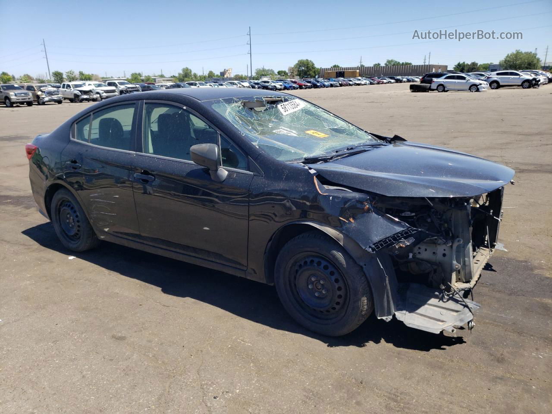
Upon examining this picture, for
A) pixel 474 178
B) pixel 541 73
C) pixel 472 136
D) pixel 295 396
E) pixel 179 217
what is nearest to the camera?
pixel 295 396

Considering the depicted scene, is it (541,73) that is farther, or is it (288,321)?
(541,73)

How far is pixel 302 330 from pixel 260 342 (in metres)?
0.35

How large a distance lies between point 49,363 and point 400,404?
7.77 feet

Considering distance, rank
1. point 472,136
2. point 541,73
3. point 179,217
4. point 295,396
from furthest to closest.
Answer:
point 541,73 > point 472,136 > point 179,217 > point 295,396

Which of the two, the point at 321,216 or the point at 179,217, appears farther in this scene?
the point at 179,217

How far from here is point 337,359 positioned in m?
3.14

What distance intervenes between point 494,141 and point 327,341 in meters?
10.3

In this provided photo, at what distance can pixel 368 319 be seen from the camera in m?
3.69

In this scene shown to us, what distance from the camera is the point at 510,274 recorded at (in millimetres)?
4418

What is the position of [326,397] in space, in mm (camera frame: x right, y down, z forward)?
(304, 1156, 2760)

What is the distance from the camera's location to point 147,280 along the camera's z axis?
14.7 feet

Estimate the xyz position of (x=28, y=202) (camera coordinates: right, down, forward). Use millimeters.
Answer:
(-4068, -82, 7492)

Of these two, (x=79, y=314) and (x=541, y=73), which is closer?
(x=79, y=314)

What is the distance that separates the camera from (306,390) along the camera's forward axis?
2.83m

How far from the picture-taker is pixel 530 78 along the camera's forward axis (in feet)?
134

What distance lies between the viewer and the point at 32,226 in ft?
20.4

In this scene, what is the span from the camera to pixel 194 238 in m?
3.94

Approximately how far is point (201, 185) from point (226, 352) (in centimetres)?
135

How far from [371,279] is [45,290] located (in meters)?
3.09

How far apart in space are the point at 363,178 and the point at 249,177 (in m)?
0.91

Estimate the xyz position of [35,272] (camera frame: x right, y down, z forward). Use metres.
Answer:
(-2.49, 0.68, 4.71)

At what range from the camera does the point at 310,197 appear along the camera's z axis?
3.26 m
